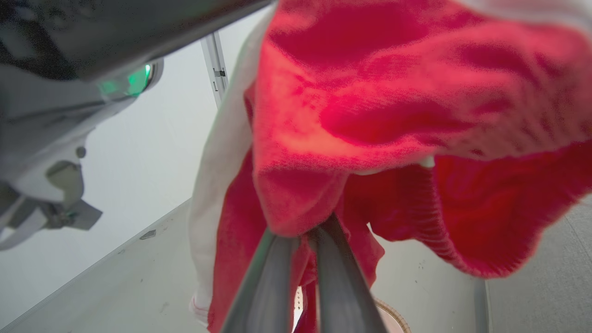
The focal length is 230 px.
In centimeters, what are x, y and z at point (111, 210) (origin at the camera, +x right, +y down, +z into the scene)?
(-53.8, 13.0, 65.1)

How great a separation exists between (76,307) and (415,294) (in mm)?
924

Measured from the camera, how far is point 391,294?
0.569 metres

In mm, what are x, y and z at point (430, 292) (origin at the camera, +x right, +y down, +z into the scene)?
(341, 319, 562)

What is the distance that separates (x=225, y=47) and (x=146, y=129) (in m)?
0.444

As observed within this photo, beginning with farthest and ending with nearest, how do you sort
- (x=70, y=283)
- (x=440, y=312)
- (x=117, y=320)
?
(x=70, y=283), (x=117, y=320), (x=440, y=312)

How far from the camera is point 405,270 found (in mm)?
622

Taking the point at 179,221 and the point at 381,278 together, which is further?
the point at 179,221

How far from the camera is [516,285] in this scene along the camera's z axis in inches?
13.46

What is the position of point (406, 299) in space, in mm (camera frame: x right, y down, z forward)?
(275, 332, 554)

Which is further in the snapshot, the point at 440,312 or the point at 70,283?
the point at 70,283

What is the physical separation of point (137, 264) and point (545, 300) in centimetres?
96.7

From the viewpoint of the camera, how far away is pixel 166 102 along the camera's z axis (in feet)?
2.391

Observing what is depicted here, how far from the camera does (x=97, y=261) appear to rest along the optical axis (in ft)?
2.103

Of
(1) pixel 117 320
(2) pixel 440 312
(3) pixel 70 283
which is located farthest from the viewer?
(3) pixel 70 283

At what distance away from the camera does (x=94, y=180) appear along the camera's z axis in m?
0.605

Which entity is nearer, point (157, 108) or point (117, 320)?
point (117, 320)

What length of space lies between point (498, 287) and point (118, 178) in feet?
3.092

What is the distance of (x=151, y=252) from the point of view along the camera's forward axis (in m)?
0.769

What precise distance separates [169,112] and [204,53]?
0.829ft

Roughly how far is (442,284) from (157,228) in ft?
3.149

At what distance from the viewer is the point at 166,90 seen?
719 millimetres

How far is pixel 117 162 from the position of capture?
0.645m
